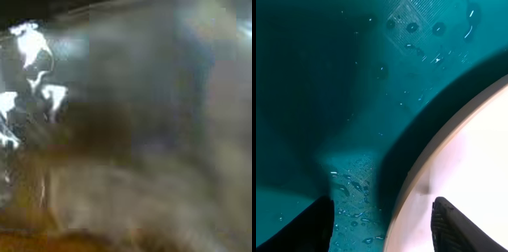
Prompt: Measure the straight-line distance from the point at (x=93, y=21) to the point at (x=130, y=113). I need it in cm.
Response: 2.2

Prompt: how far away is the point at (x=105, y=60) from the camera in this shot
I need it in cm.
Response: 9.6

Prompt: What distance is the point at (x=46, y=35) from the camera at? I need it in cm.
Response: 9.4

